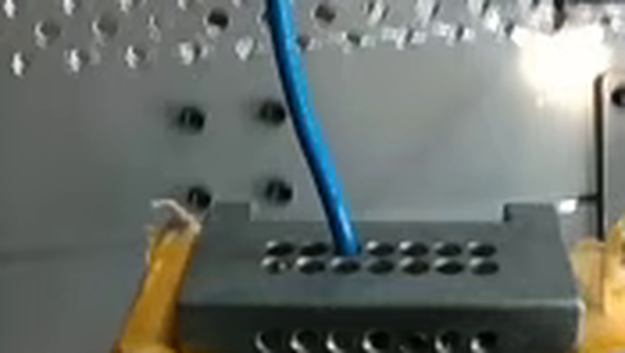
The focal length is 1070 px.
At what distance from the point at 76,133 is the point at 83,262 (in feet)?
0.160

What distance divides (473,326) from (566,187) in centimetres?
32.3

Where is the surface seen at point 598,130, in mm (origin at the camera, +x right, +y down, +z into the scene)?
(114, -19, 424)

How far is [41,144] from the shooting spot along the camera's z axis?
1.325 feet

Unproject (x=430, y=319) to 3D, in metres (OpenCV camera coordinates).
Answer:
(0.013, 0.016, 0.116)

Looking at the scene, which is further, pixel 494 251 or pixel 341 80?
pixel 341 80

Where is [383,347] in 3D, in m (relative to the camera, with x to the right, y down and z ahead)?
(0.008, 0.019, 0.119)

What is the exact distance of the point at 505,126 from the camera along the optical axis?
0.421 metres

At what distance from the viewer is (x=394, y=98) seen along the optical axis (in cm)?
41.5

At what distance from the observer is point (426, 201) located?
42.3 centimetres

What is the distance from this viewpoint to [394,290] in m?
0.117

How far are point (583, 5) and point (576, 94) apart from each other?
3.7 cm

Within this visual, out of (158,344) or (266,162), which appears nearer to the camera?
(158,344)

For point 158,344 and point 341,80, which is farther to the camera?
point 341,80

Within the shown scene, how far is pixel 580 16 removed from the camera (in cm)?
41.7

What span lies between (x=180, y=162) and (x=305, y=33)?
0.222 ft

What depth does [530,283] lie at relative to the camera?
0.387 feet

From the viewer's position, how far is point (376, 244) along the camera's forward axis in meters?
0.125

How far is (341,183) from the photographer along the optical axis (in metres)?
0.418

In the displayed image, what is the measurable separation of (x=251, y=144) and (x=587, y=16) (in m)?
0.140

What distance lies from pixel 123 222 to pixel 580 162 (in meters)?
0.181
